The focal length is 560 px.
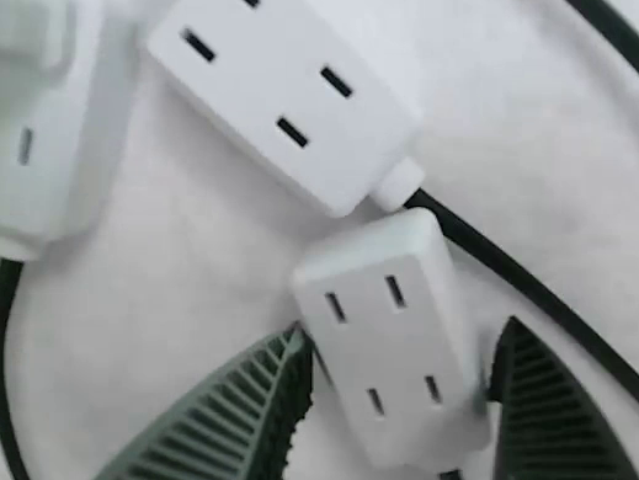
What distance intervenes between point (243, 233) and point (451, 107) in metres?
0.047

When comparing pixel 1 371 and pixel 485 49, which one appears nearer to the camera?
pixel 485 49

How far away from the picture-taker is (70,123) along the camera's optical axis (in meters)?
0.098

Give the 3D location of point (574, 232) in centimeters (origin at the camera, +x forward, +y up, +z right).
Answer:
(10.8, 0.2, 4.9)

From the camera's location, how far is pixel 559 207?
107 millimetres

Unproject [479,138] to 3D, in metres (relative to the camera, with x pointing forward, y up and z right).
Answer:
(0.104, 0.019, 0.030)

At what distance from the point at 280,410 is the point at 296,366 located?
0.011 m

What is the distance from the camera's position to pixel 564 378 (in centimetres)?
9.3

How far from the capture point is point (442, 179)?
0.107m

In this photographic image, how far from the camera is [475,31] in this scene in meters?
0.098

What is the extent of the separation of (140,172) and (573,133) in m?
0.082

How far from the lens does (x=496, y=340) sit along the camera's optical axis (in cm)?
11.8

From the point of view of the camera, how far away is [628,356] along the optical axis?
11.5 centimetres

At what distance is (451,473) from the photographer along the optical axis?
125 mm

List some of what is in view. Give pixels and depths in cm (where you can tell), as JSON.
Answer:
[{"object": "white socket block", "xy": [382, 310], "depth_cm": 10.0}, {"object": "black cord", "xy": [553, 305]}]

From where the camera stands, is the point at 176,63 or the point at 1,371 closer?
the point at 176,63

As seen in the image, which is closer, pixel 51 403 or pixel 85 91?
pixel 85 91
